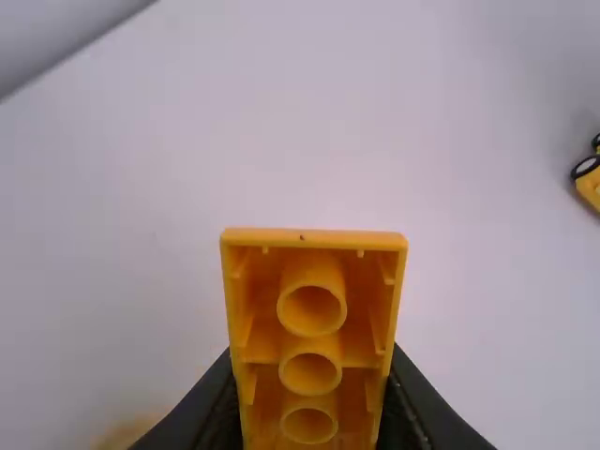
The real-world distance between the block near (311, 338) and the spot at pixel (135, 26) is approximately 295 mm.
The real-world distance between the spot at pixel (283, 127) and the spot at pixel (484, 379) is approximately 237 mm.
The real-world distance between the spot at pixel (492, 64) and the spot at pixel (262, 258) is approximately 362 mm.
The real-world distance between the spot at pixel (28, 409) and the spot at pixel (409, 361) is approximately 228 mm.
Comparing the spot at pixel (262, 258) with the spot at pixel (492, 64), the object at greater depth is the spot at pixel (492, 64).
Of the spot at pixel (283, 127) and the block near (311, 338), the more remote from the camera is the spot at pixel (283, 127).
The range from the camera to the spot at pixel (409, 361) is 77 mm.
